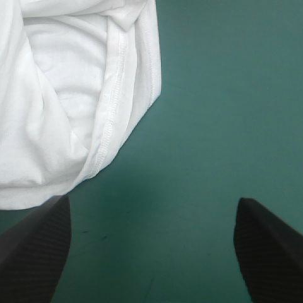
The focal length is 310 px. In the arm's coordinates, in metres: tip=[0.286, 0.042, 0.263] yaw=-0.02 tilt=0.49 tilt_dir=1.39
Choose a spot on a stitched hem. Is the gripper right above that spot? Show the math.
Stitched hem: pixel (110, 126)
Going straight down, the gripper lands at: (134, 192)
Gap right in the image ~ -0.025 m
Gap up in the image ~ 0.064 m
Image right, in the arm's axes = (cos(yaw), sin(yaw)) = (cos(-0.02), sin(-0.02)) = (1.000, -0.020)
Image up, in the arm's axes = (-sin(yaw), cos(yaw)) = (0.020, 1.000)
Move = gap right * image right + gap up * image up = -0.025 * (1.000, -0.020) + 0.064 * (0.020, 1.000) = (-0.024, 0.065) m
Goal = tip + move = (0.286, 0.042) + (-0.024, 0.065) = (0.262, 0.107) m
Length of the move = sqrt((-0.024)**2 + 0.065**2) = 0.069 m
Lined up (within 0.02 m)? 0.069 >= 0.02, so no
